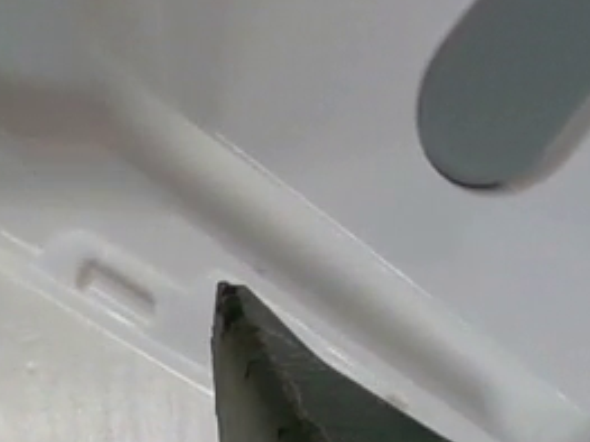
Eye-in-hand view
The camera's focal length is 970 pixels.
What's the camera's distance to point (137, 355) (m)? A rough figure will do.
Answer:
0.19
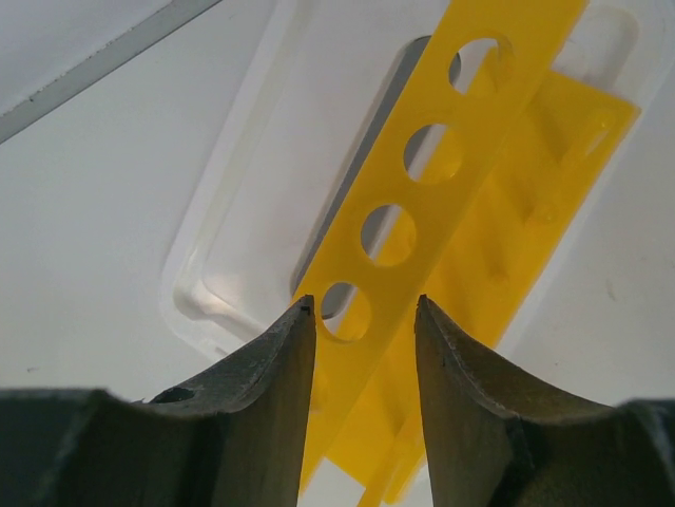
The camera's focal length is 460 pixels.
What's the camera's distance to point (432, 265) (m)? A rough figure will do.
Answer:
0.16
